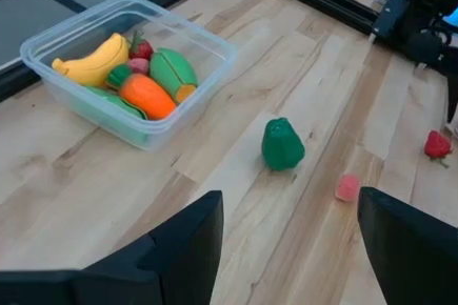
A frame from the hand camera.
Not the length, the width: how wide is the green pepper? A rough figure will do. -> Around 4 centimeters.
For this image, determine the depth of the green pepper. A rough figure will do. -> Around 37 centimeters.
